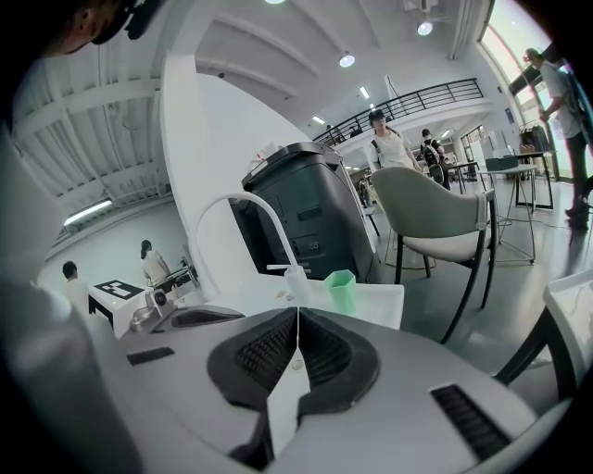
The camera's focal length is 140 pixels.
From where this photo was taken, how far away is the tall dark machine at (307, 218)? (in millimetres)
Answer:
660 millimetres
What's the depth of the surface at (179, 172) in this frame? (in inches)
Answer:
19.9 inches
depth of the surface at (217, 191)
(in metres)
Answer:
0.642 metres
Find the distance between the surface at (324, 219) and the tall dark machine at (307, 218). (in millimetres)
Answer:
86 millimetres
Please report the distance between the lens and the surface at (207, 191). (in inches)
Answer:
23.8 inches
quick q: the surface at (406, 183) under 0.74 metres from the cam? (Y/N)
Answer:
Y
